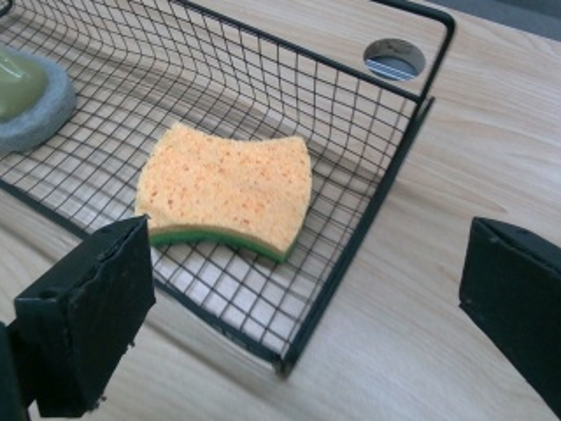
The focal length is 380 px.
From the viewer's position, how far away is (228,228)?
0.679 ft

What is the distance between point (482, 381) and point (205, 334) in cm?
14.8

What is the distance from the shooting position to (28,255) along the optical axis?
232mm

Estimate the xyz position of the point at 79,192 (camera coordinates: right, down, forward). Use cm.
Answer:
(-13.4, -1.2, 25.1)

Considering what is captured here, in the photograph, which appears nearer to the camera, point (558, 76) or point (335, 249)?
point (335, 249)

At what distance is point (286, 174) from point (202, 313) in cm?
9.1

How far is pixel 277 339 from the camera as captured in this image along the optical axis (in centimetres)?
20.7

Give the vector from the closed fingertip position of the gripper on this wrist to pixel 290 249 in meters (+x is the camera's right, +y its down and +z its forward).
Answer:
(-0.002, 0.015, 0.098)

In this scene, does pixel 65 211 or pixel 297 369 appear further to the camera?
pixel 65 211

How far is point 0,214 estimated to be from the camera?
245mm

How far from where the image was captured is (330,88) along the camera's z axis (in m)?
0.293

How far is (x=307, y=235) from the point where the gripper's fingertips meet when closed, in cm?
12.3

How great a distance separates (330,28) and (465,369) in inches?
10.89

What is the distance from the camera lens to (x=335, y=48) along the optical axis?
31.6 cm

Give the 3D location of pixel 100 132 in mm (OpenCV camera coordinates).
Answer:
(-131, -57, 275)

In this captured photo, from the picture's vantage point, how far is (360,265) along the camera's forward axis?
0.227 m

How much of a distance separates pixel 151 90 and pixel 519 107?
0.913ft

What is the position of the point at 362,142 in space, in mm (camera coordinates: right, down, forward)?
(57, -47, 268)

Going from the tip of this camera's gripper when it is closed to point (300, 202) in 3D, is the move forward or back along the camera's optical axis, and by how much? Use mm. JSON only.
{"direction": "forward", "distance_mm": 101}

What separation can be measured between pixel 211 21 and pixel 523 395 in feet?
1.142

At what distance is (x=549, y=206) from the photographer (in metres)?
0.244

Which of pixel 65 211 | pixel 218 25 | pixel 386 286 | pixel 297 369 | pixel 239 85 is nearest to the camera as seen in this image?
pixel 297 369

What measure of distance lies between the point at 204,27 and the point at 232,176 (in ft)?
0.583

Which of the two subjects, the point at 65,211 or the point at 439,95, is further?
the point at 439,95

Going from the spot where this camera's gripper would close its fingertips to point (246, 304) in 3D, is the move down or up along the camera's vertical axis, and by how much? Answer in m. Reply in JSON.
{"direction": "down", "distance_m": 0.047}

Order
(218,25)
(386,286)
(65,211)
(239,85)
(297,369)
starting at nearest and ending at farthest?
(297,369), (386,286), (65,211), (239,85), (218,25)

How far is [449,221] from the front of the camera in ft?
0.788
